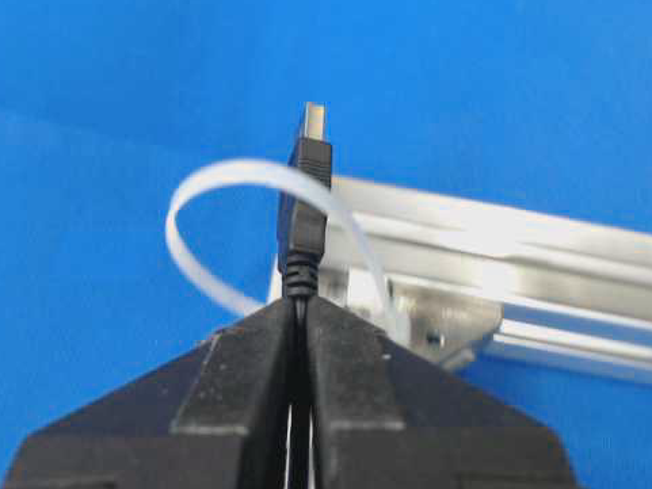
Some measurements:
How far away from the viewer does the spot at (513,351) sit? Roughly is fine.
It's roughly 0.23m from the lens.
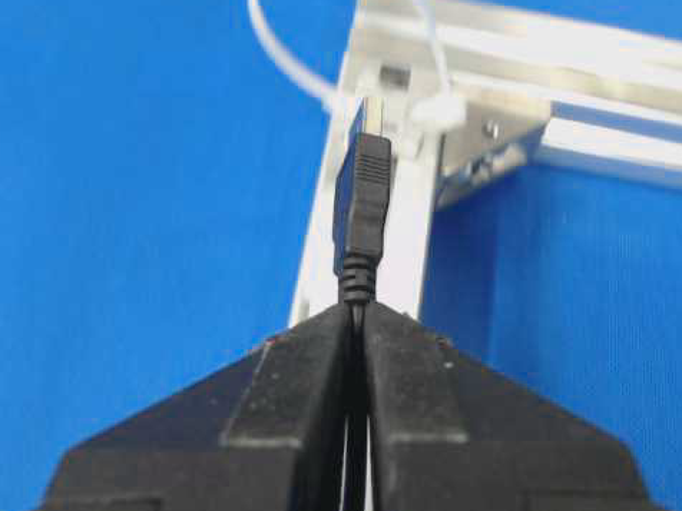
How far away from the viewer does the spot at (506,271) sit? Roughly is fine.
It's roughly 0.25m from the lens.
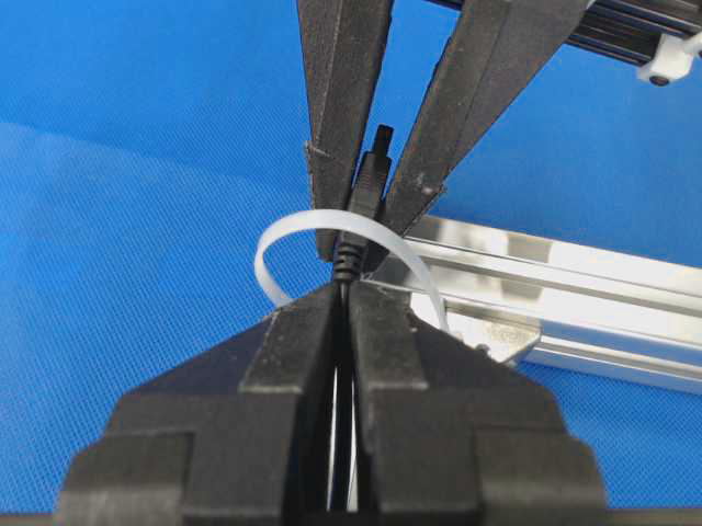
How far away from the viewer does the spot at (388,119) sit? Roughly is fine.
It's roughly 0.27m from the lens.
